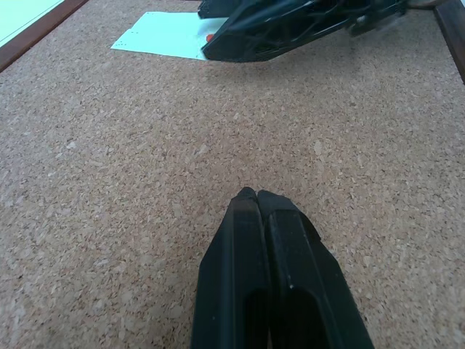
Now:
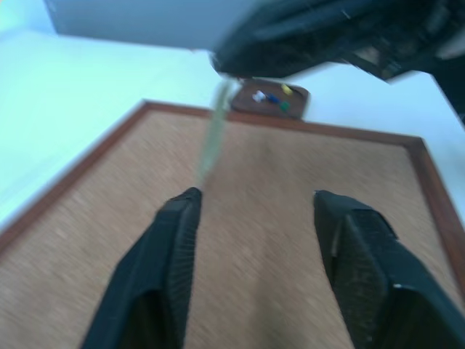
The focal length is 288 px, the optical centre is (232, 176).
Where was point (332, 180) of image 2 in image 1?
[326, 54]
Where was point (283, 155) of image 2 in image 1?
hidden
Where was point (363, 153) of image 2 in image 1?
hidden
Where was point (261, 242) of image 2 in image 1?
[225, 134]
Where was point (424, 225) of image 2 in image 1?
[455, 98]
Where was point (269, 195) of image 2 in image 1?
[239, 78]
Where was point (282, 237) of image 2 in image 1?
[254, 126]
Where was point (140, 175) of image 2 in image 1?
[70, 70]
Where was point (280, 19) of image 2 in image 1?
moved
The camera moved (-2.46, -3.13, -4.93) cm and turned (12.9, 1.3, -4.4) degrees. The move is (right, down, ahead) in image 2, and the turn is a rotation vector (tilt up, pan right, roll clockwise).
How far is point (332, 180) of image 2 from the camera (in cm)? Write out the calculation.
In image 1: (326, 54)
Lens distortion: small
Corrected for the turn = (326, 54) rotated by (-12.9, -1.3, 4.4) degrees = (319, 132)
Parallax in y = 132 - 180 = -48 px
Pixels from centre = 132 - 176 = -44 px
Depth = (focal length * move down - pixels from centre * move ahead) / parallax = (288 * (-3.13) - (-44) * (-4.93)) / (-48) = (-901.44 - 216.92) / (-48) = -1118.36 / (-48) = 23.3 cm
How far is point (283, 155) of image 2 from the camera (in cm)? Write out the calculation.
In image 1: hidden, so can't triangulate
Estimated depth: about 25.3 cm
